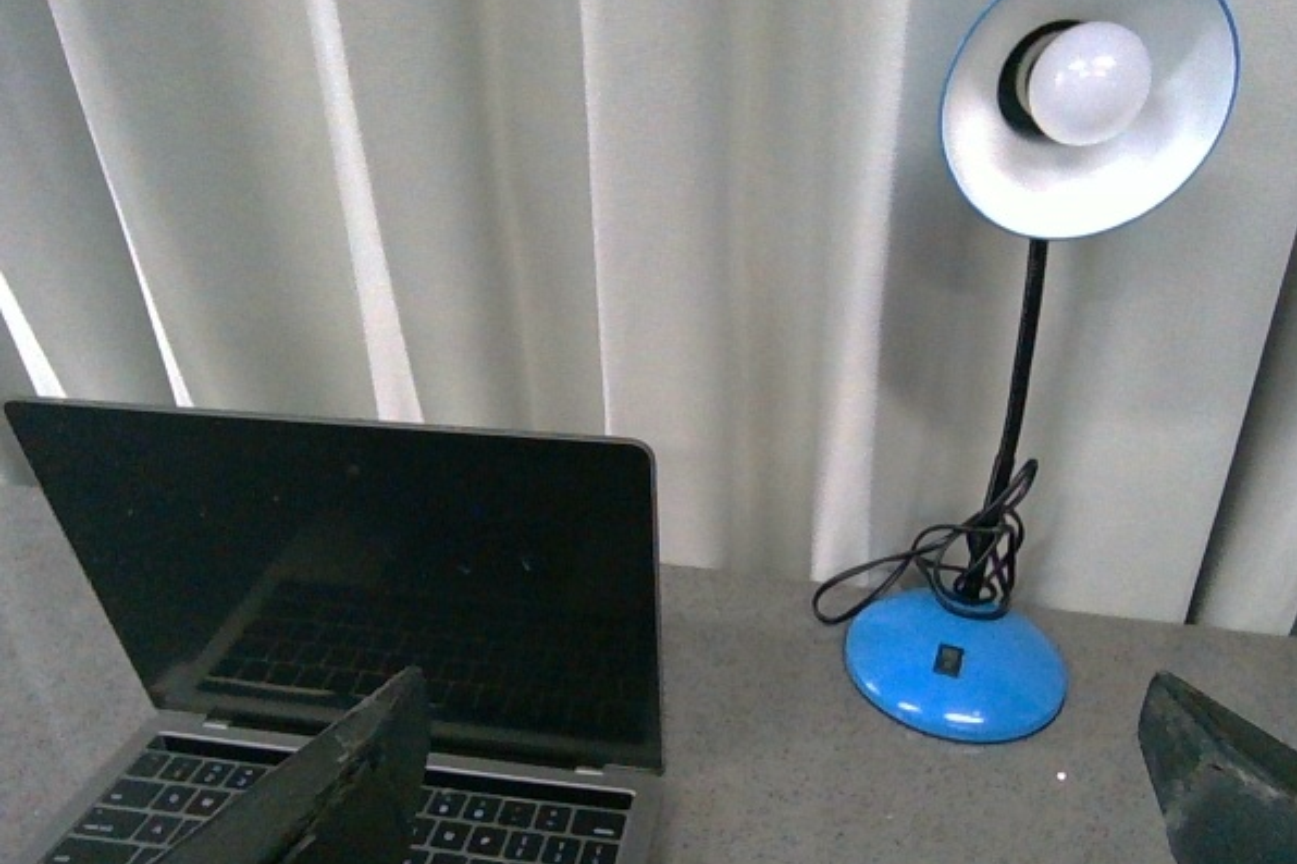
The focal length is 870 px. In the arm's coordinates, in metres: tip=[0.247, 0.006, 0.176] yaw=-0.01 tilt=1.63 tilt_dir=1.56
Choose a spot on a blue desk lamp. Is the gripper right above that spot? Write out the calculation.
Blue desk lamp: at (1091, 90)
Going straight down, the gripper lands: below the picture
Error right in the picture: about 0.158 m
Error up in the picture: about 0.325 m
Picture right, in the arm's axes = (cos(yaw), sin(yaw)) = (cos(-0.01), sin(-0.01)) = (1.000, -0.010)
Picture up, in the arm's axes = (-sin(yaw), cos(yaw)) = (0.010, 1.000)
Move = error right * picture right + error up * picture up = 0.158 * (1.000, -0.010) + 0.325 * (0.010, 1.000) = (0.161, 0.323) m
Goal = tip + move = (0.247, 0.006) + (0.161, 0.323) = (0.408, 0.329) m
Distance to move = sqrt(0.161^2 + 0.323^2) = 0.361 m
Lined up (within 0.02 m)? 0.361 >= 0.02, so no
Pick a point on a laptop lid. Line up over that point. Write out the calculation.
Laptop lid: at (482, 558)
Going straight down, the gripper lands: below the picture
Error right in the picture: about -0.111 m
Error up in the picture: about 0.265 m
Picture right, in the arm's axes = (cos(yaw), sin(yaw)) = (cos(-0.01), sin(-0.01)) = (1.000, -0.010)
Picture up, in the arm's axes = (-sin(yaw), cos(yaw)) = (0.010, 1.000)
Move = error right * picture right + error up * picture up = -0.111 * (1.000, -0.010) + 0.265 * (0.010, 1.000) = (-0.108, 0.266) m
Goal = tip + move = (0.247, 0.006) + (-0.108, 0.266) = (0.139, 0.272) m
Distance to move = sqrt((-0.108)^2 + 0.266^2) = 0.287 m
Already lined up (within 0.02 m)? 0.287 >= 0.02, so no
